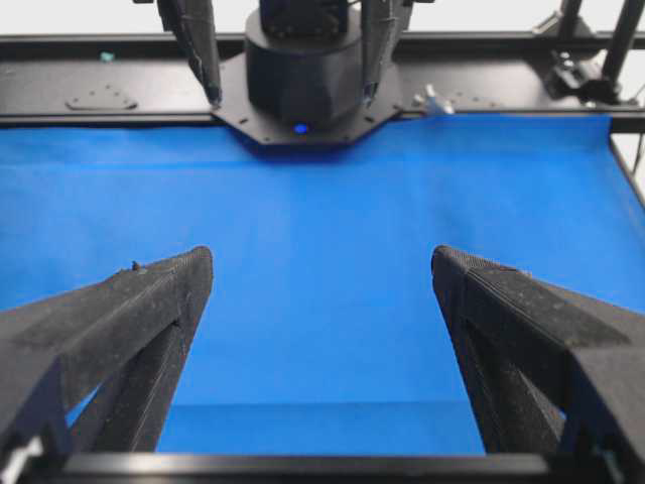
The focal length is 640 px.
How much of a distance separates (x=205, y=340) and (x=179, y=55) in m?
0.389

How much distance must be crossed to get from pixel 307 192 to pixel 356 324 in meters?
0.144

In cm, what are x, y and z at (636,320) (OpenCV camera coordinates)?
(5.2, 1.3, 10.3)

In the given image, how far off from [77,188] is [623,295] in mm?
452

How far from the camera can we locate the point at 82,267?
19.47 inches

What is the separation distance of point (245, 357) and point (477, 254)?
0.657 ft

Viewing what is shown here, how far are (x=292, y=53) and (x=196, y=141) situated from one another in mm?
122

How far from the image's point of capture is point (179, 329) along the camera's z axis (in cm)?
14.5

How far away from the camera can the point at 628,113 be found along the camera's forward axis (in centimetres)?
62.2

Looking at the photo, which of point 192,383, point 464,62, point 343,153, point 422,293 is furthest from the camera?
point 464,62

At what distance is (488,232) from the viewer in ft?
1.714

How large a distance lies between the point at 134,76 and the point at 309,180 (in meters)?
0.255

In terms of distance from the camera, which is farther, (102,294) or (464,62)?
(464,62)

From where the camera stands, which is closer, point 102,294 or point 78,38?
point 102,294

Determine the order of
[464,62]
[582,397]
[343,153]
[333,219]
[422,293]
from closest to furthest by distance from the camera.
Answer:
[582,397]
[422,293]
[333,219]
[343,153]
[464,62]

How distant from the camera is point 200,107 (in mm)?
631

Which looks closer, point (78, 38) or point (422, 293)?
point (422, 293)

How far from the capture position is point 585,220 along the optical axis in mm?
533

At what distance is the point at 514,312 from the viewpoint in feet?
0.357

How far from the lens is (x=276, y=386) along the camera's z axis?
1.382 feet

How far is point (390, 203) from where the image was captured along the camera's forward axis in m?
0.546

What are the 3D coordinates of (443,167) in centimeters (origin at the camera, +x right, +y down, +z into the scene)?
(11.9, -6.3, 57.7)

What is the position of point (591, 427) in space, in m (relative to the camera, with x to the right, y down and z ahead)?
(0.038, 0.026, 0.086)
